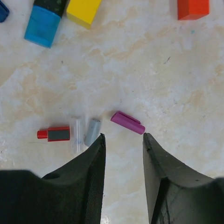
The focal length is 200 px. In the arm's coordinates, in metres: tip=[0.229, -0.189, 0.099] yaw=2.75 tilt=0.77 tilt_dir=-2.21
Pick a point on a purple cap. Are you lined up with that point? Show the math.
Purple cap: at (128, 122)
Going straight down, the gripper lands at: (108, 119)
Offset right in the image ≈ 0.022 m
Offset up in the image ≈ -0.003 m
Image right, in the arm's axes = (cos(yaw), sin(yaw)) = (cos(2.75), sin(2.75)) = (-0.924, 0.382)
Image up, in the arm's axes = (-sin(yaw), cos(yaw)) = (-0.382, -0.924)
Move = offset right × image right + offset up × image up = 0.022 × (-0.924, 0.382) + (-0.003) × (-0.382, -0.924) = (-0.019, 0.011) m
Goal = tip + move = (0.229, -0.189) + (-0.019, 0.011) = (0.210, -0.178) m
Distance to move = √((-0.019)² + 0.011²) = 0.022 m
Lined up (within 0.02 m)? 0.022 ≥ 0.02, so no
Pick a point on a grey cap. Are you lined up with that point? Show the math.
Grey cap: at (92, 132)
Going straight down, the gripper lands at: (108, 119)
Offset right in the image ≈ -0.019 m
Offset up in the image ≈ -0.012 m
Image right, in the arm's axes = (cos(yaw), sin(yaw)) = (cos(2.75), sin(2.75)) = (-0.924, 0.382)
Image up, in the arm's axes = (-sin(yaw), cos(yaw)) = (-0.382, -0.924)
Move = offset right × image right + offset up × image up = -0.019 × (-0.924, 0.382) + (-0.012) × (-0.382, -0.924) = (0.022, 0.004) m
Goal = tip + move = (0.229, -0.189) + (0.022, 0.004) = (0.251, -0.185) m
Distance to move = √(0.022² + 0.004²) = 0.022 m
Lined up (within 0.02 m)? 0.022 ≥ 0.02, so no
